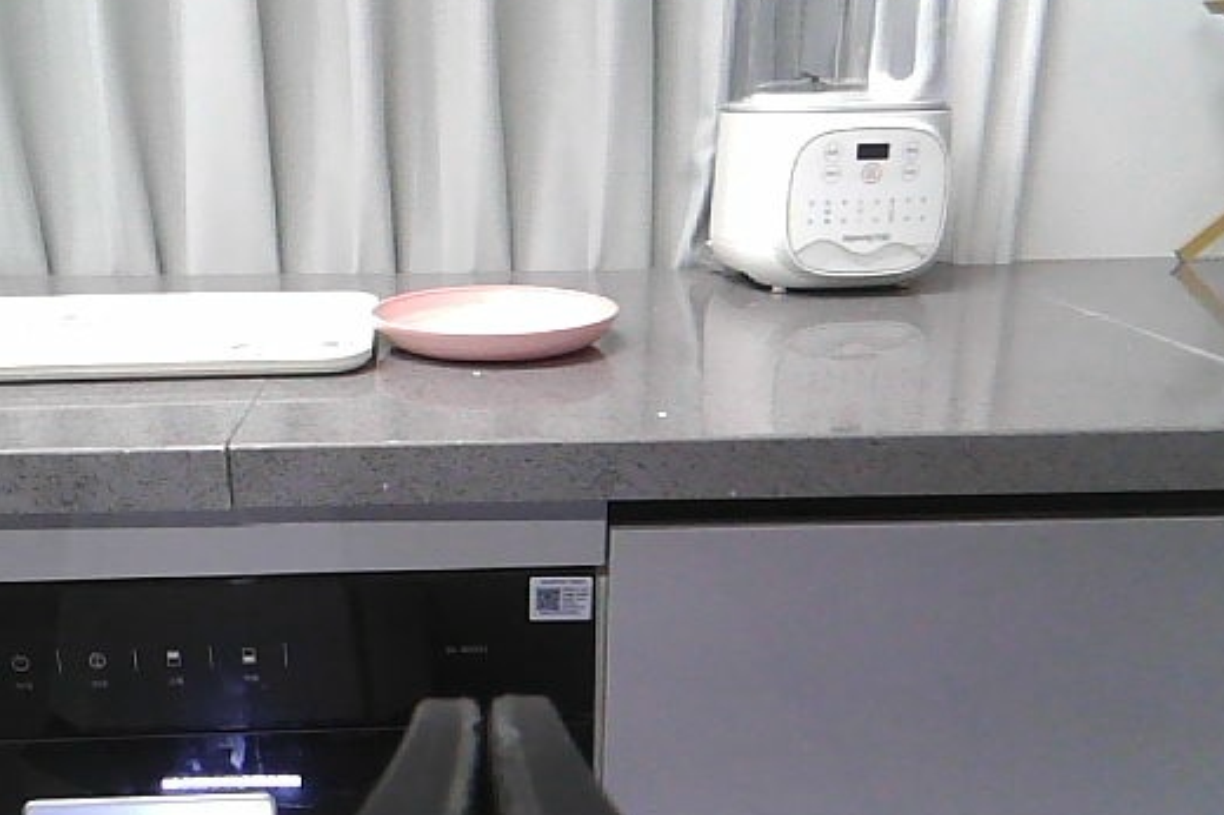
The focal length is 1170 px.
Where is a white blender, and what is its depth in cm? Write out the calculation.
Pixel: (829, 189)
Edge pixels: (721, 127), (947, 127)
Size in pixels = 947 - 721 = 226 px
Actual size: about 20.3 cm
Distance from the camera = focal length * actual size / size in pixels = 1170 * 20.3 / 226 = 105.1 cm
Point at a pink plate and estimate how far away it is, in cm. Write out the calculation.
Pixel: (457, 323)
Edge pixels: (377, 323), (610, 323)
Size in pixels = 610 - 377 = 233 px
Actual size: about 18.3 cm
Distance from the camera = focal length * actual size / size in pixels = 1170 * 18.3 / 233 = 91.9 cm
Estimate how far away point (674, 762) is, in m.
0.806
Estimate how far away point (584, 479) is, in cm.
70.8
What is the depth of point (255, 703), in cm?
76.2
